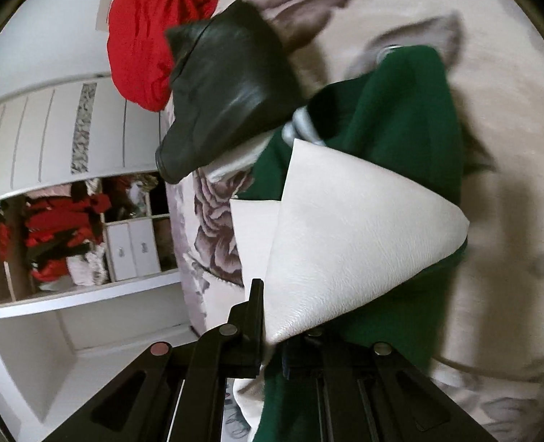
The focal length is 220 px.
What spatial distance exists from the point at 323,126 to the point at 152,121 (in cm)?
152.7

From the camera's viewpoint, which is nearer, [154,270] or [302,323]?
[302,323]

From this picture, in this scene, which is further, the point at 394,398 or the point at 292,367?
the point at 292,367

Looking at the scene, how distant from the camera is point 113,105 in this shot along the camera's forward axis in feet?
3.64

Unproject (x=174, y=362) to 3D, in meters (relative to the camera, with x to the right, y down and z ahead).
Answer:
(-0.033, 0.048, 0.061)

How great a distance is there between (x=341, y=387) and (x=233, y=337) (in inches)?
1.64

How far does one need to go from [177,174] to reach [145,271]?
139.1 centimetres

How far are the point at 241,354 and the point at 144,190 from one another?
163.7 cm

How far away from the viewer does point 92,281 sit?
1.17m

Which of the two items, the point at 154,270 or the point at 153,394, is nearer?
the point at 153,394

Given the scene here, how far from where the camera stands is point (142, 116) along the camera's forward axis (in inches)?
49.34

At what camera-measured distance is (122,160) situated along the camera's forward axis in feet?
3.89

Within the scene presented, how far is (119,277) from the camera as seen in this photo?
129.9 centimetres

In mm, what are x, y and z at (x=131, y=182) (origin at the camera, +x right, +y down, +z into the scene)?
(-984, -276, 1351)

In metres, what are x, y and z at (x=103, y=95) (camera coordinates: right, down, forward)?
(-1.161, -0.886, 1.053)

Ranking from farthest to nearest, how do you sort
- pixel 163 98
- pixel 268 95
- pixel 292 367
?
1. pixel 163 98
2. pixel 268 95
3. pixel 292 367

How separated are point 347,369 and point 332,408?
1.7 cm

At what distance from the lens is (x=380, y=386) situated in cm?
4.7

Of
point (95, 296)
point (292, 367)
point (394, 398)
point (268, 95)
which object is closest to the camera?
point (394, 398)

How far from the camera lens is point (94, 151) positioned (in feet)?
3.48

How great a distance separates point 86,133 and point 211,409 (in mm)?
1656

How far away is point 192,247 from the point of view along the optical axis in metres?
0.72

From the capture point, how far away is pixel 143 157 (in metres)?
1.27
